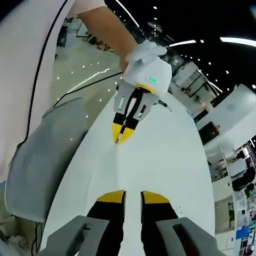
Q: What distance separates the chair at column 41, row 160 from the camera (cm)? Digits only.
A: 24.3
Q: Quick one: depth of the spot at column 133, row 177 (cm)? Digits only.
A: 45.5
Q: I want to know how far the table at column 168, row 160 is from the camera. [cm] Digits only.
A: 65.0
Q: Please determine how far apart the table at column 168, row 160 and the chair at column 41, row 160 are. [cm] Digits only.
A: 65.9
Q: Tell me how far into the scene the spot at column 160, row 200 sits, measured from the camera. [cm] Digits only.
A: 7.8
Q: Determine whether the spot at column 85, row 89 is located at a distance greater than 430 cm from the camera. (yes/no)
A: no
